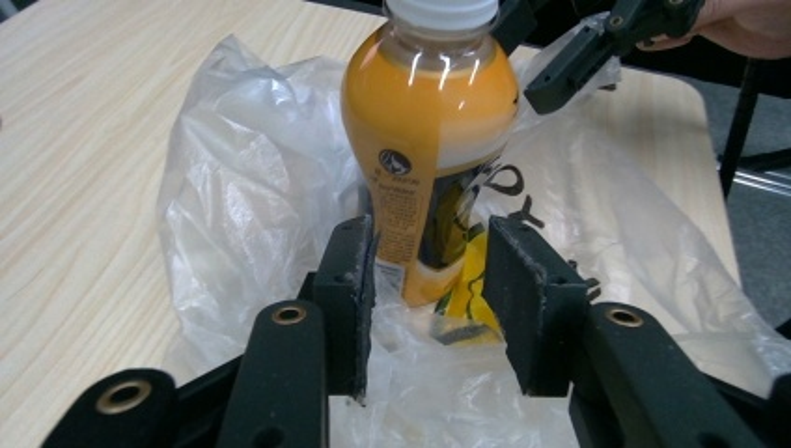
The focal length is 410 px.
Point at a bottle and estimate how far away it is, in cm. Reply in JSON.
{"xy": [430, 90], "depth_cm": 11.4}
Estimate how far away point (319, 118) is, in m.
0.238
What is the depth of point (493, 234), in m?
0.105
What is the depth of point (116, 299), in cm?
21.4
